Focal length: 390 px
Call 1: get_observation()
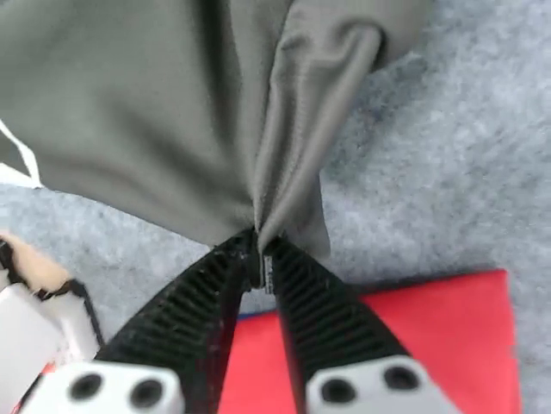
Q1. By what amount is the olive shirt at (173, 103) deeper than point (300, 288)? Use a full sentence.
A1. The olive shirt at (173, 103) is more remote from the camera than point (300, 288) by 1.5 in.

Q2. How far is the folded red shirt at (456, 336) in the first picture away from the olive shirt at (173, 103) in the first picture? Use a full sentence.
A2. The real-world distance between the folded red shirt at (456, 336) in the first picture and the olive shirt at (173, 103) in the first picture is approximately 5.7 in.

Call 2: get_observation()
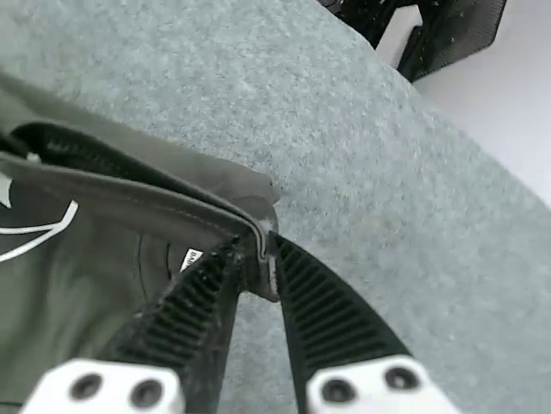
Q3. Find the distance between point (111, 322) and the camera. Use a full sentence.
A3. From where the picture was taken, point (111, 322) is about 9.9 in away.

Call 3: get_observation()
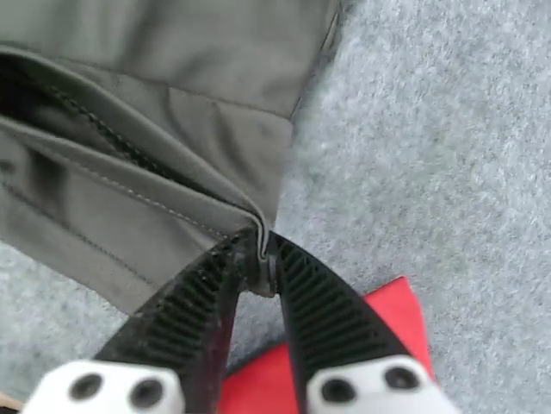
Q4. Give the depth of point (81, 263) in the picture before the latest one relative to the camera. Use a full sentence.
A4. The camera is separated from point (81, 263) in the picture before the latest one by 9.9 in.

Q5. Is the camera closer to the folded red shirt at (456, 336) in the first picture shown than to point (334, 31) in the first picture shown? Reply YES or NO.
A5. NO

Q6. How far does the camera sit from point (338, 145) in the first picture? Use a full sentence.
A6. Looking through the camera, point (338, 145) in the first picture is about 5.9 in away.

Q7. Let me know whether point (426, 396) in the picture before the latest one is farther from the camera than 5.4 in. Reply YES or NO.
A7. NO

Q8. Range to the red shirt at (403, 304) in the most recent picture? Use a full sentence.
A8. The camera depth at the red shirt at (403, 304) in the most recent picture is 8.9 in.

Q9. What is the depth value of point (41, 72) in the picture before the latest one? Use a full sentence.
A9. From where the picture was taken, point (41, 72) in the picture before the latest one is about 10.2 in away.

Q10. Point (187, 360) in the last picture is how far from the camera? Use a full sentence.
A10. The camera depth at point (187, 360) in the last picture is 3.3 in.

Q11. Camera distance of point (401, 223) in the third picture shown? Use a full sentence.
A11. The estimated depth of point (401, 223) in the third picture shown from the camera is 9.1 in.

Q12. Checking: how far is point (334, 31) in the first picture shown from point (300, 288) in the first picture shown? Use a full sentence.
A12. The segment joining point (334, 31) in the first picture shown and point (300, 288) in the first picture shown has a length of 2.9 in.

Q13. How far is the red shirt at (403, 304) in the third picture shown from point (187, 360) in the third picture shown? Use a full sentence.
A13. Taking depth into account, the red shirt at (403, 304) in the third picture shown and point (187, 360) in the third picture shown are 6.8 in apart.

